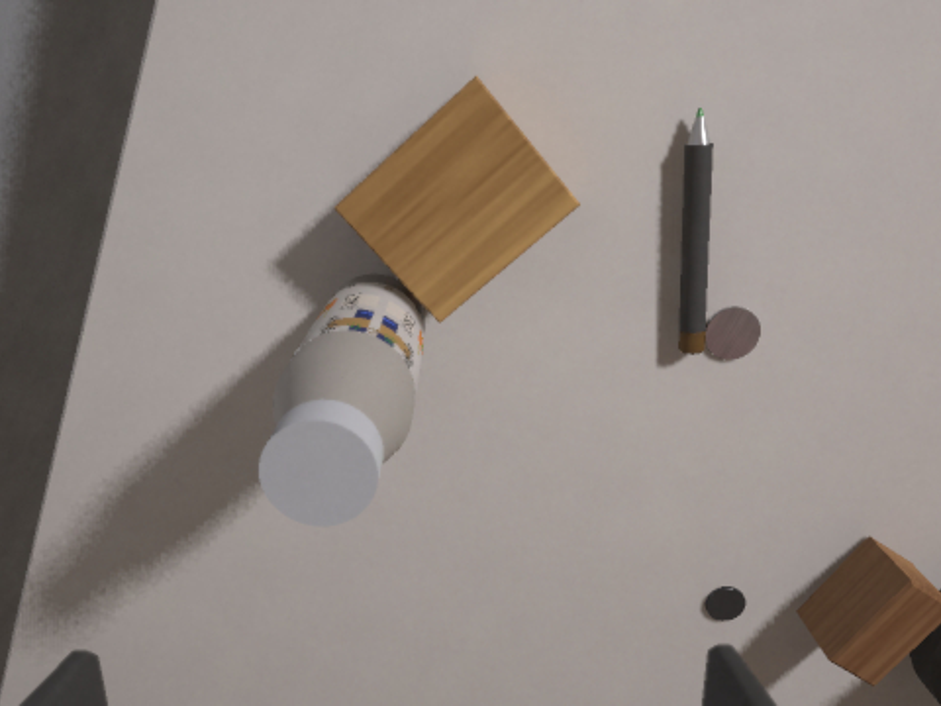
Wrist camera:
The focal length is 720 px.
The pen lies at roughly 28.3 centimeters from the camera.
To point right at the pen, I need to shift 10.2 centimeters right and 4.6 centimeters up.
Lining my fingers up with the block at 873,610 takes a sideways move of 19.0 centimeters right.
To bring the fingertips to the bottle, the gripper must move 2.1 centimeters left, 1.9 centimeters up and 7.8 centimeters forward.
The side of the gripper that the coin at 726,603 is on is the right.
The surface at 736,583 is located 27.6 centimeters from the end effector's fingertips.
